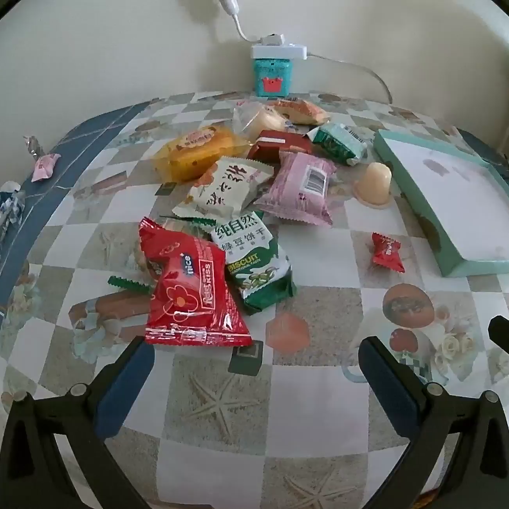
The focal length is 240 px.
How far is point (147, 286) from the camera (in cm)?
17.5
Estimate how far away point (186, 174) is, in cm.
24.1
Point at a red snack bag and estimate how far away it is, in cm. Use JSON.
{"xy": [192, 304], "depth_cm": 11.9}
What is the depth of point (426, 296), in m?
0.168
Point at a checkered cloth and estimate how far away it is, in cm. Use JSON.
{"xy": [286, 434], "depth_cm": 12.1}
